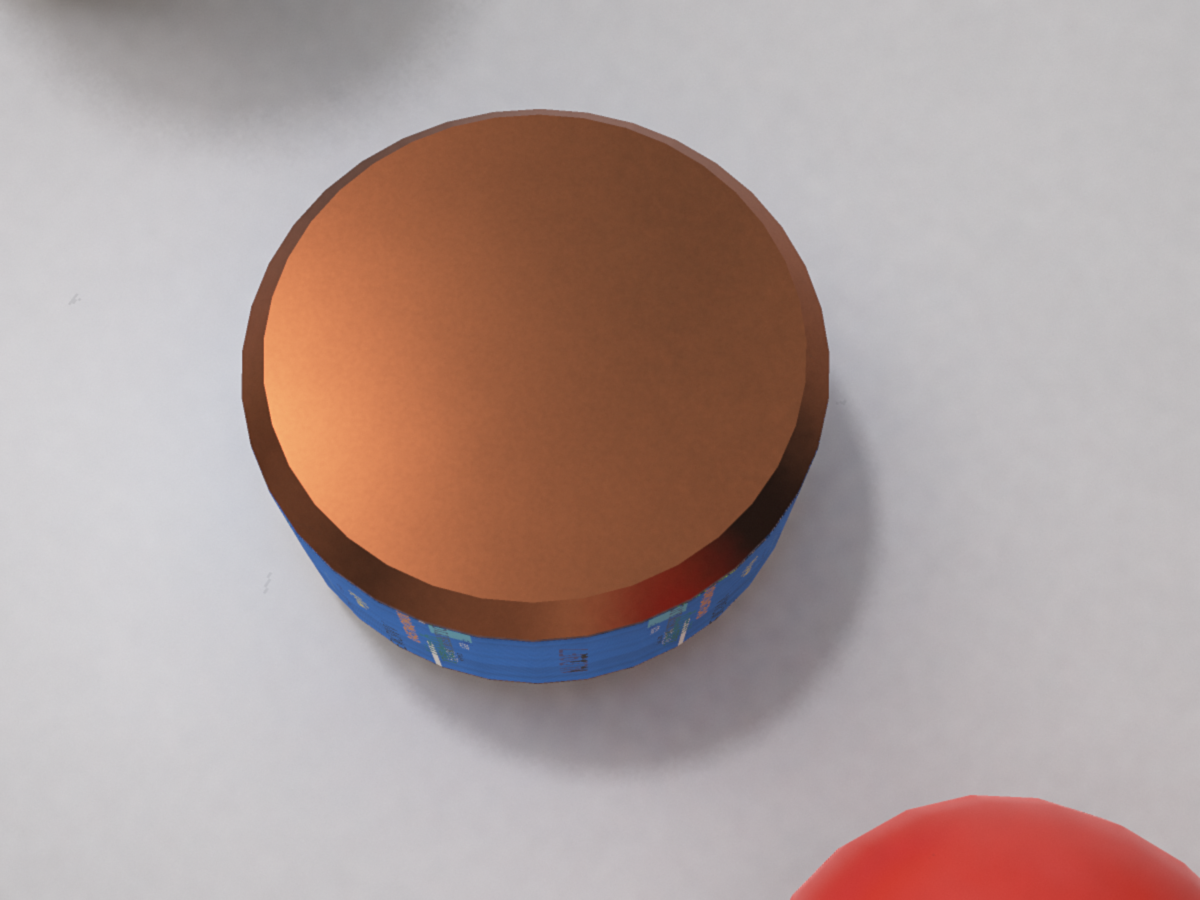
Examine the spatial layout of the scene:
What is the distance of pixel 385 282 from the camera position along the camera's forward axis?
0.194 metres

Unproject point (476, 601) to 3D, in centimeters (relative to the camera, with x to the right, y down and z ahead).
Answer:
(-1.6, 2.0, 17.7)

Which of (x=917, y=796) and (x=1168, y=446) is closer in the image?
(x=917, y=796)

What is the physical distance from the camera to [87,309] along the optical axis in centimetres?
23.1

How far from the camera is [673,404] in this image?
18.7 centimetres

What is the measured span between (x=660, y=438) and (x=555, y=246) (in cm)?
3.4

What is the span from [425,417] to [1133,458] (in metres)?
0.119

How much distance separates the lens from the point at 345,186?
0.200 metres

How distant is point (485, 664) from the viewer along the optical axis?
0.194 meters

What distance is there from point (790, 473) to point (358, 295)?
66 mm

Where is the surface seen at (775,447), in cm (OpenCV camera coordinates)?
(2.4, 0.0, 18.5)

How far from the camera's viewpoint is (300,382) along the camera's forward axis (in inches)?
7.38

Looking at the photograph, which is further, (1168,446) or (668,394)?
(1168,446)

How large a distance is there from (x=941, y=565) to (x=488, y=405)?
80 mm

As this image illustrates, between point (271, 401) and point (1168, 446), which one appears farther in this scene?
point (1168, 446)

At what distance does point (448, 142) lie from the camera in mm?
203

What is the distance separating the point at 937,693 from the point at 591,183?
0.094m

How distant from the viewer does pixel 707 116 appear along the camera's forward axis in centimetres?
24.8

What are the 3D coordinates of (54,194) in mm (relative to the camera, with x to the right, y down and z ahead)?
(-97, -45, 239)

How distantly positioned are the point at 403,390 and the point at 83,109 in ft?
0.342

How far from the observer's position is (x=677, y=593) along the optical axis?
0.180 m
